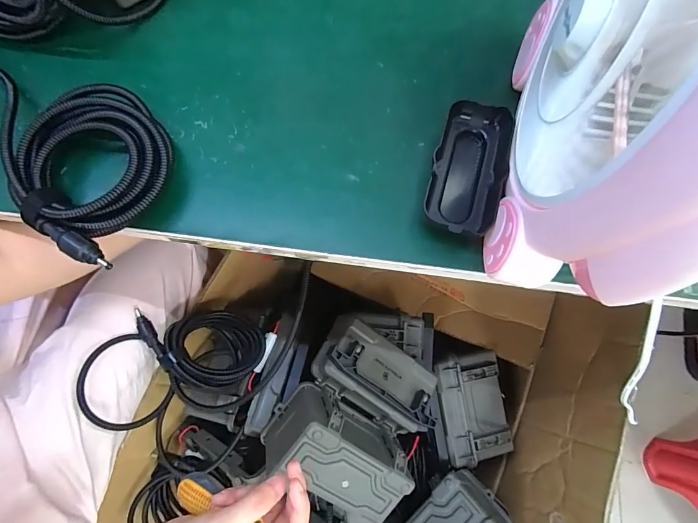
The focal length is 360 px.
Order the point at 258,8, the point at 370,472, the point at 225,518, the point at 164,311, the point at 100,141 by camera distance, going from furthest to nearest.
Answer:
the point at 164,311 > the point at 370,472 > the point at 258,8 > the point at 100,141 > the point at 225,518

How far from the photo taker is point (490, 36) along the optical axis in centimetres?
34.4

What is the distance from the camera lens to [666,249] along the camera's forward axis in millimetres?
134

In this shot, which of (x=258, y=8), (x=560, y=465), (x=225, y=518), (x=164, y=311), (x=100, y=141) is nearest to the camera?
(x=225, y=518)

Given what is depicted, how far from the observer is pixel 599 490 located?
45.3 centimetres

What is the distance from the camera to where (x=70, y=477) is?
0.371m

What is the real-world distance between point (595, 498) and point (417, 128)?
1.613 ft

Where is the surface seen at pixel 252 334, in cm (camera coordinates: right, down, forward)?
(-13.2, 10.1, 49.4)

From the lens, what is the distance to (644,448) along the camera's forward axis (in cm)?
88.7

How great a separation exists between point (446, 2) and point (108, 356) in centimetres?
51.7

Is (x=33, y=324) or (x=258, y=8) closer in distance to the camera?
(x=258, y=8)

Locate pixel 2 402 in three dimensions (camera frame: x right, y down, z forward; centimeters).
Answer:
(-36.9, 15.0, 37.4)

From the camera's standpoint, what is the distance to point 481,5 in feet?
1.165

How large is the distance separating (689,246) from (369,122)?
0.244 metres

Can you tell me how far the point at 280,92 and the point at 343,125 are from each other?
0.221ft

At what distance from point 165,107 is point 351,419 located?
413 millimetres

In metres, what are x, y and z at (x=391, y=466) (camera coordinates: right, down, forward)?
(0.049, 0.242, 0.427)

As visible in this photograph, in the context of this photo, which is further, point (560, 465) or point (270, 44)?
point (560, 465)

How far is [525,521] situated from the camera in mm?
519

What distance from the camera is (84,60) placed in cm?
34.0

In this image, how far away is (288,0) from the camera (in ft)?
1.152

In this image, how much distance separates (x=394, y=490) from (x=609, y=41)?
1.499 feet

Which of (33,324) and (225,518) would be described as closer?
(225,518)
